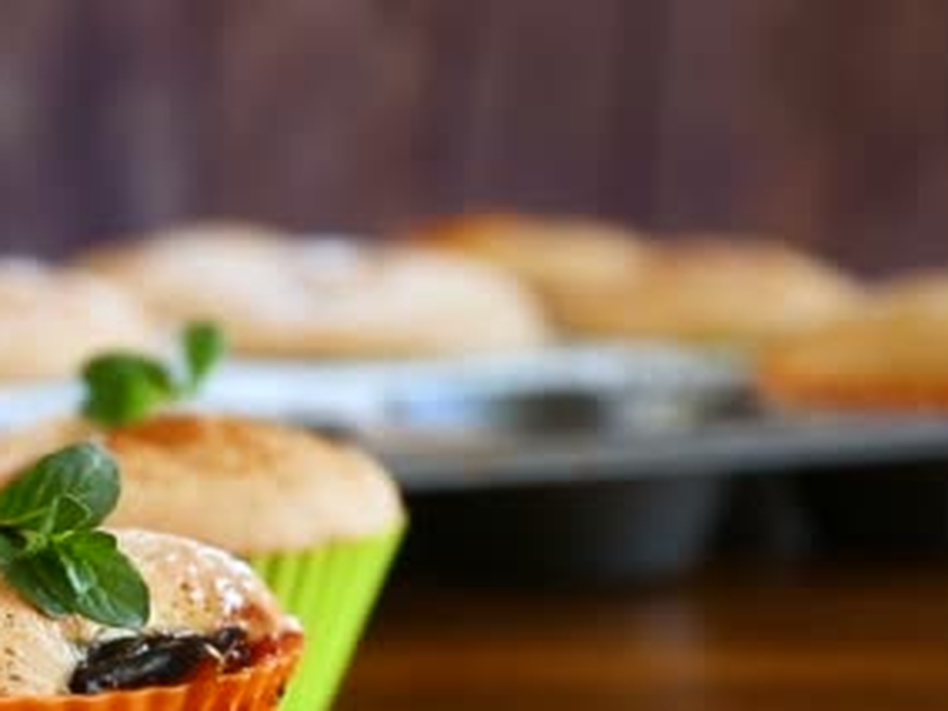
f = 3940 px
what is distance of the mint leaf located at (61, 492) to the camera 522 mm.
distance the golden brown crust located at (11, 632) and the dark fruit filling located at (158, 659) 20 mm.
